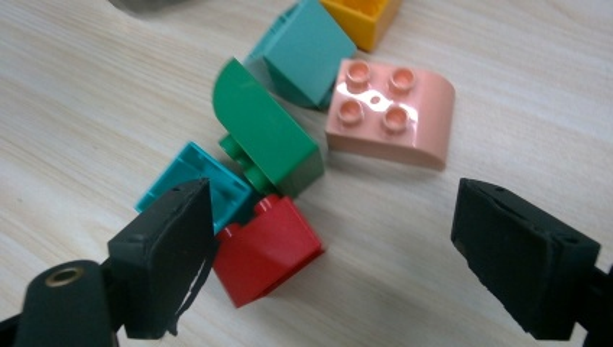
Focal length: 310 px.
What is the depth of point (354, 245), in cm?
12.3
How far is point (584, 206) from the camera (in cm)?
11.6
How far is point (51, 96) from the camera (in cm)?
16.1
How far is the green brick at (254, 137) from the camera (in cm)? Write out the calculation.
Physical size ≈ 2.5 cm
Edge pixels: (232, 158), (283, 111)
Size in the image = √((283 − 232)² + (158 − 111)²) = 69 px
Distance = focal length × physical size / size in the image = 310 × 2.5 / 69 = 11.2 cm
